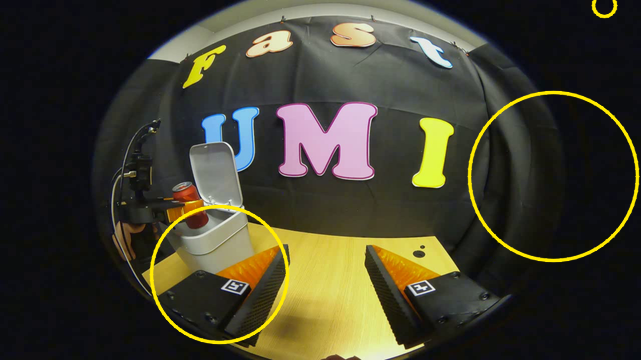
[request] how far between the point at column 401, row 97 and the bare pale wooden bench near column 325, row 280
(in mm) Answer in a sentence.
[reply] The vector from the point at column 401, row 97 to the bare pale wooden bench near column 325, row 280 has a length of 773 mm.
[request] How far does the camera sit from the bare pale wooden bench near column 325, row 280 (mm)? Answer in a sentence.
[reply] The bare pale wooden bench near column 325, row 280 lies at roughly 448 mm from the camera.
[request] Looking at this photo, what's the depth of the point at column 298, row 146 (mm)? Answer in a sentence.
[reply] The point at column 298, row 146 has a depth from the camera of 546 mm.
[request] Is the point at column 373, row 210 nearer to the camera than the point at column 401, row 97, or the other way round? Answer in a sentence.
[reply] Between the point at column 401, row 97 and the point at column 373, row 210, the one that comes first in depth is the point at column 401, row 97.
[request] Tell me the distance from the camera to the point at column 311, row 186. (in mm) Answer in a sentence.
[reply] The distance from the camera to the point at column 311, row 186 comes out to 607 mm.
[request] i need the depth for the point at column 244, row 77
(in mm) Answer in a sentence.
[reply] The distance from the camera to the point at column 244, row 77 comes out to 479 mm.
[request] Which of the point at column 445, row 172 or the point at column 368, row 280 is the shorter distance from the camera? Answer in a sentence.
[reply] Looking at the point at column 445, row 172 and the point at column 368, row 280, what sits nearer the lens is the point at column 368, row 280.
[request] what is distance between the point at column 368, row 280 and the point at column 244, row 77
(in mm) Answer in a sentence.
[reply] Going straight from the point at column 368, row 280 to the point at column 244, row 77 covers 1035 mm.
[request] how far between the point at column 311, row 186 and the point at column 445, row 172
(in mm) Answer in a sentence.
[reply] A string stretched from the point at column 311, row 186 to the point at column 445, row 172 would measure 554 mm.
